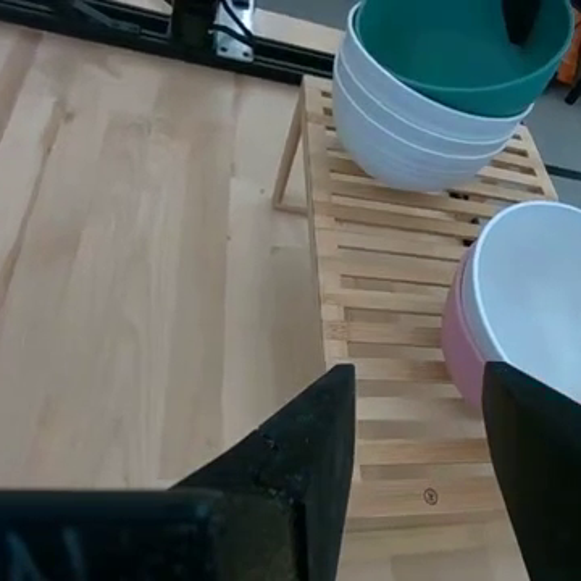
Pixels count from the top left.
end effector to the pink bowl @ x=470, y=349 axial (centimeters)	16
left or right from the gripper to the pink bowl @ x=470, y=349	right
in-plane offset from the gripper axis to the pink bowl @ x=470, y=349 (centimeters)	right: 4; down: 7
